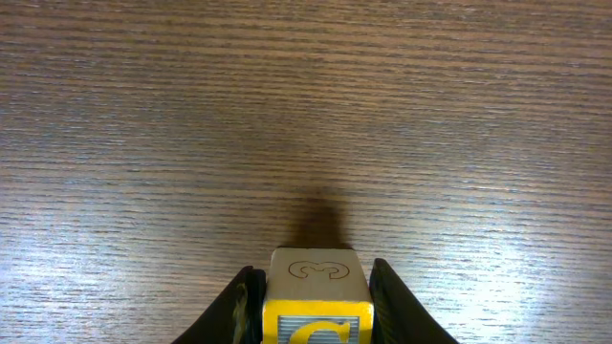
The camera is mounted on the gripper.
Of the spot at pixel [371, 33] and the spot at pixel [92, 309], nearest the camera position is the spot at pixel [371, 33].
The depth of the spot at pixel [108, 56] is 3.8 inches.
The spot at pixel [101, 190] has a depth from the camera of 4.2 inches.
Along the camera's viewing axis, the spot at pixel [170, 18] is 3.7 inches out.
